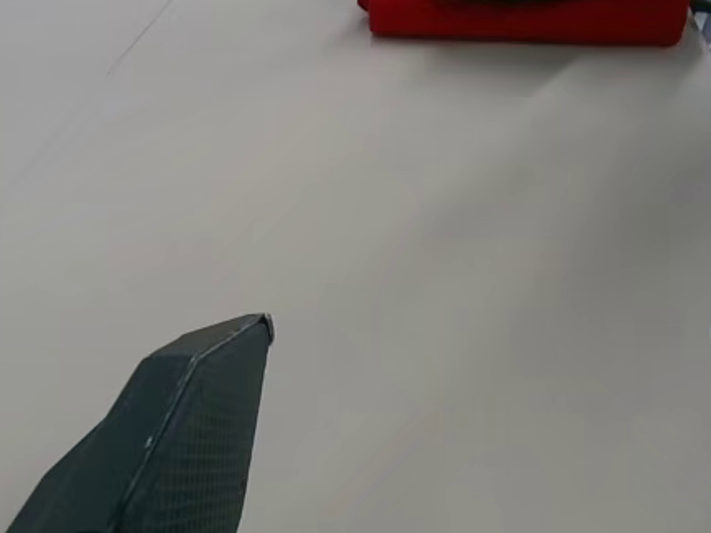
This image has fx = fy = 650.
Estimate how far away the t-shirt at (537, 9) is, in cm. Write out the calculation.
Physical size ≈ 21.8 cm
Endpoints: (361, 7), (687, 11)
Apparent size = sqrt((687 - 361)^2 + (11 - 7)^2) = 326 px
Distance = focal length * physical size / apparent size = 650 * 21.8 / 326 = 43.5 cm
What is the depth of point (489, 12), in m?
0.430
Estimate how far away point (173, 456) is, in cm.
6.4
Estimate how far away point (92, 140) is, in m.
0.348
